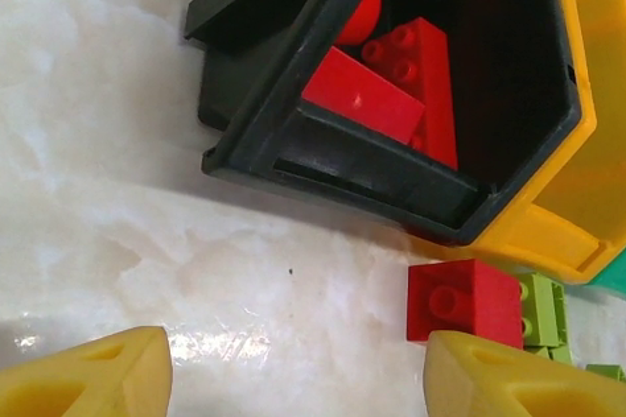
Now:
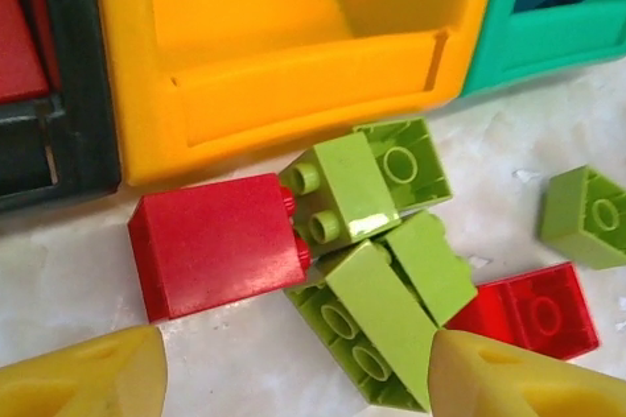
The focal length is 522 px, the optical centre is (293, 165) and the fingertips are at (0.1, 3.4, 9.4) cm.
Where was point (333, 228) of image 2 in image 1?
[529, 330]
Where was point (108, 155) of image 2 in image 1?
[481, 228]
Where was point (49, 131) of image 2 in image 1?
[484, 203]
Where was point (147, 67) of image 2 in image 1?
[531, 198]
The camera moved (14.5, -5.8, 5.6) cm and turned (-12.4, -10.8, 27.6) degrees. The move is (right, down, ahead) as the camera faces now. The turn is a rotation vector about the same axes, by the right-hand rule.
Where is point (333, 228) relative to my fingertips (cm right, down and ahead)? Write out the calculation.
Same point in image 1: (529, 330)
Lens distortion: small
Without the rotation = (529, 330) rotated by (12.4, 10.8, -27.6) degrees = (680, 65)
Parallax in x = 680 - 333 = 347 px
Pixels from centre = 680 - 293 = 387 px
Depth = (focal length · move right - pixels from centre · move ahead) / parallax = (522 · 14.5 - 387 · 5.6) / 347 = (7569 - 2167.2) / 347 = 5401.8 / 347 = 15.6 cm
Right of the camera = (x - centre x) · depth / focal length = (333 - 293) · 15.6 / 522 = 1.2 cm
Down from the camera = (y - centre y) · depth / focal length = (228 - 165) · 15.6 / 522 = 1.9 cm
From the fingertips = (right, down, depth) - fingertips = (1.2, 1.9, 15.6) - (0.1, 3.4, 9.4) = (1.1, -1.5, 6.2) cm
Between the fingers? no
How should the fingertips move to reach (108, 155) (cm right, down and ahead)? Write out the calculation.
Same point in image 1: (481, 228)
Lens distortion: small
Without the rotation = (481, 228) rotated by (12.4, 10.8, -27.6) degrees = (583, -11)
Parallax in x = 583 - 108 = 475 px
Pixels from centre = 583 - 293 = 290 px
Depth = (focal length · move right - pixels from centre · move ahead) / parallax = (522 · 14.5 - 290 · 5.6) / 475 = (7569 - 1624) / 475 = 5945 / 475 = 12.5 cm
Right of the camera = (x - centre x) · depth / focal length = (108 - 293) · 12.5 / 522 = -4.4 cm
Down from the camera = (y - centre y) · depth / focal length = (155 - 165) · 12.5 / 522 = -0.2 cm
From the fingertips = (right, down, depth) - fingertips = (-4.4, -0.2, 12.5) - (0.1, 3.4, 9.4) = (-4.5, -3.6, 3.1) cm
Between the fingers? no
